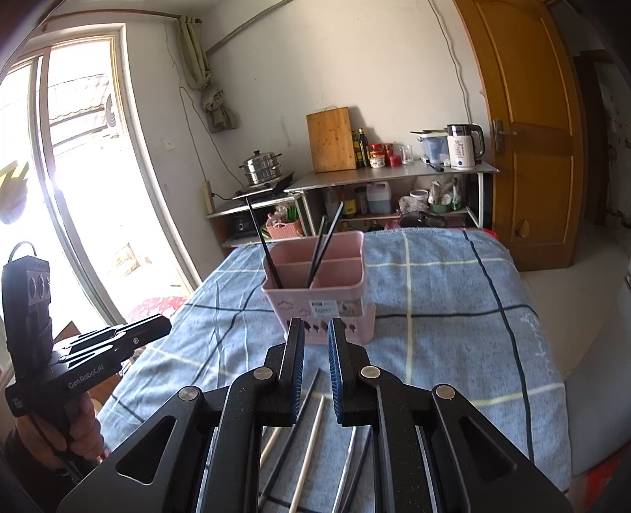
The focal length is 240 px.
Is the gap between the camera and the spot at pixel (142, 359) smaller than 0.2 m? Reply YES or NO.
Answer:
NO
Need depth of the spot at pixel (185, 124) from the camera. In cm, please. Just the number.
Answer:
131.1
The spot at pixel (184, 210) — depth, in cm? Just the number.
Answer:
141.0
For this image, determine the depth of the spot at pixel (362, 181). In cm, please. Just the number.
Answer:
118.1
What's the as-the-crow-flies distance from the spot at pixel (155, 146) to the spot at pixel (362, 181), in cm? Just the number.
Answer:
127.6
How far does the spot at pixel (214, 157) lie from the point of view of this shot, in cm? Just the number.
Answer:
159.9
